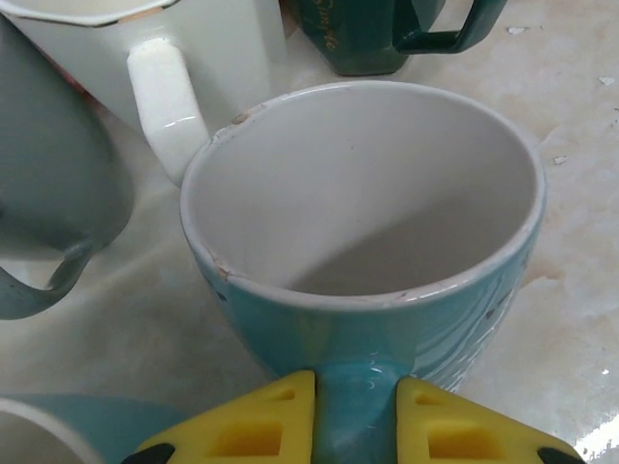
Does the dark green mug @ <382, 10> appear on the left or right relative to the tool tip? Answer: Right.
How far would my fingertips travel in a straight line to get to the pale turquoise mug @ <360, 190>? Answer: 0.072 m.
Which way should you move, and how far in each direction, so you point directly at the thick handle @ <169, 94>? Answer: Left 0.048 m, up 0.056 m.
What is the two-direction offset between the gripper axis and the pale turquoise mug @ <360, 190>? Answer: Right 0.001 m, up 0.022 m.
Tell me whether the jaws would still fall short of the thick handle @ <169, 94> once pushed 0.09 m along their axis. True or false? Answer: False.
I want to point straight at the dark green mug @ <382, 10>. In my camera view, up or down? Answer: Up.
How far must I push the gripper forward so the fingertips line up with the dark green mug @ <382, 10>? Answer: 0.130 m.
